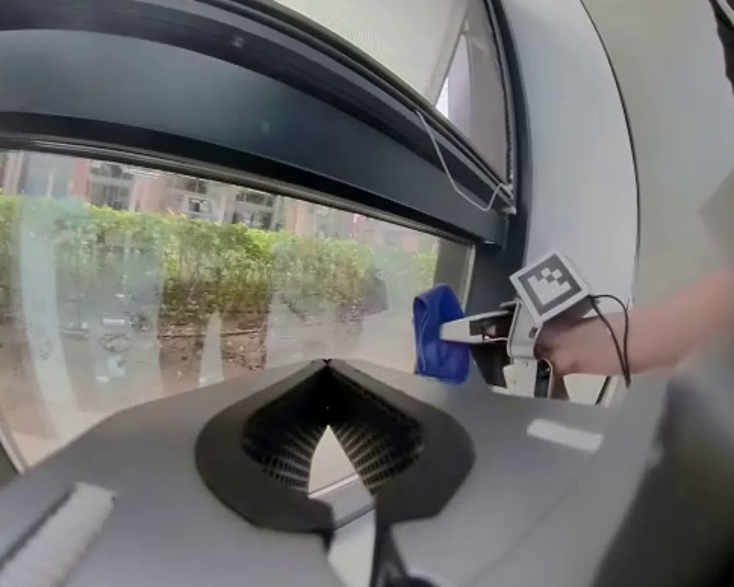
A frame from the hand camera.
Is the spot at (371, 153) or the spot at (531, 206) the nearer one?

the spot at (371, 153)

I'd like the distance from the camera to the spot at (497, 96). Round it.

0.41 m

What depth does the camera see the spot at (521, 152) at? Round it.

0.44 m

